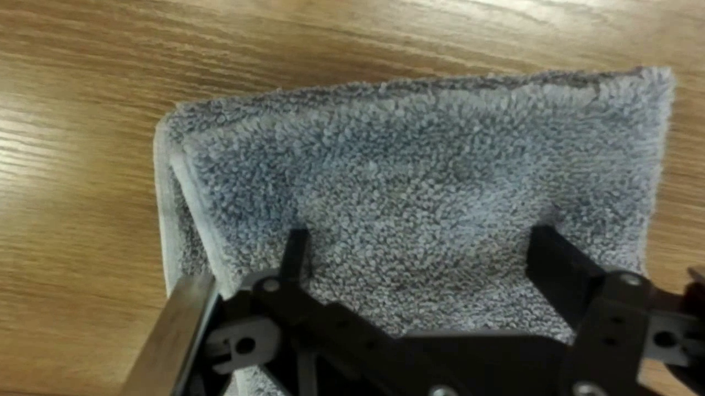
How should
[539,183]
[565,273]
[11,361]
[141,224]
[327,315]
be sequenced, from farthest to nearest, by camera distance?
1. [11,361]
2. [141,224]
3. [539,183]
4. [565,273]
5. [327,315]

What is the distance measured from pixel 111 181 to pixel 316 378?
5.28 inches

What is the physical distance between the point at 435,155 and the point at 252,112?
0.069m

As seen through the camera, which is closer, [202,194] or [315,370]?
[315,370]

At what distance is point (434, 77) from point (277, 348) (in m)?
0.120

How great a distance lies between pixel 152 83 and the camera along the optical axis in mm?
166

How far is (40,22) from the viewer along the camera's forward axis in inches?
6.21

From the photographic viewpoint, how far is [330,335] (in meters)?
0.086

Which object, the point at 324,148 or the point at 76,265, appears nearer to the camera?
the point at 324,148

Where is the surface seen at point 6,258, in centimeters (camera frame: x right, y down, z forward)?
(-16.2, 2.8, 18.8)

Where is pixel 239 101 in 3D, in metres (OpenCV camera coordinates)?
(-0.043, -0.037, 0.151)

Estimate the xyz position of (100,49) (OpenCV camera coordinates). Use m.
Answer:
(-0.101, -0.060, 0.162)

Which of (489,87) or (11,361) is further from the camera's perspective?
(11,361)

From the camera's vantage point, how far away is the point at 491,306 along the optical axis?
6.68 inches

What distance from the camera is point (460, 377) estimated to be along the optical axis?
82mm

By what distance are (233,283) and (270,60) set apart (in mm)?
91

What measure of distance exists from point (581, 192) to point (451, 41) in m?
0.078

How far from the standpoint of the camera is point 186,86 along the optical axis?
0.543ft

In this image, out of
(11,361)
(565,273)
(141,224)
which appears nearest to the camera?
(565,273)

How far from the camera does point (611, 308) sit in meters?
0.096

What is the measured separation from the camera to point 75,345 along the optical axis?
0.199 metres

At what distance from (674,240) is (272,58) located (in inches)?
7.83

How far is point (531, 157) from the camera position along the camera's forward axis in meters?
0.151
